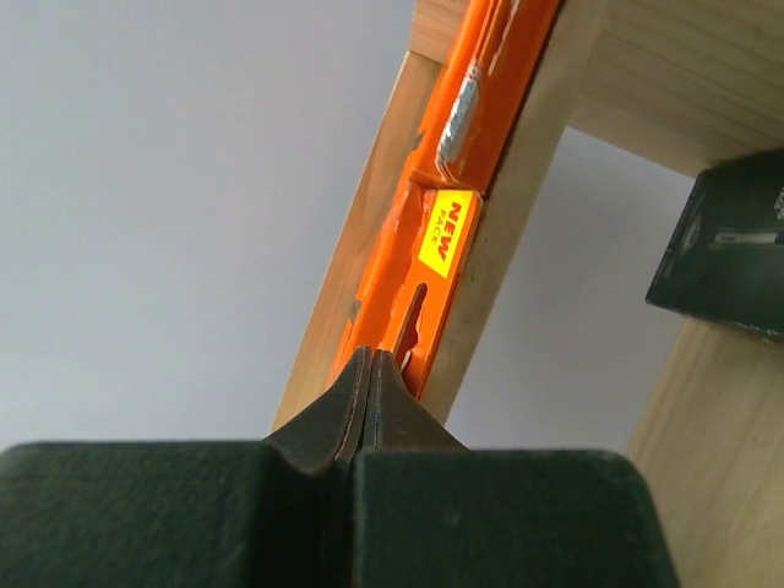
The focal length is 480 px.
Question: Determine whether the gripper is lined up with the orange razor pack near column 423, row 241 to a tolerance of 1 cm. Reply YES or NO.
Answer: NO

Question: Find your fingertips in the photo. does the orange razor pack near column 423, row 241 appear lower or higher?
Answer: higher

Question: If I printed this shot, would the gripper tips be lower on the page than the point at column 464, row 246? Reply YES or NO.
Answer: YES

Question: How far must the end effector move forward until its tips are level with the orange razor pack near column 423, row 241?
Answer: 3.4 cm

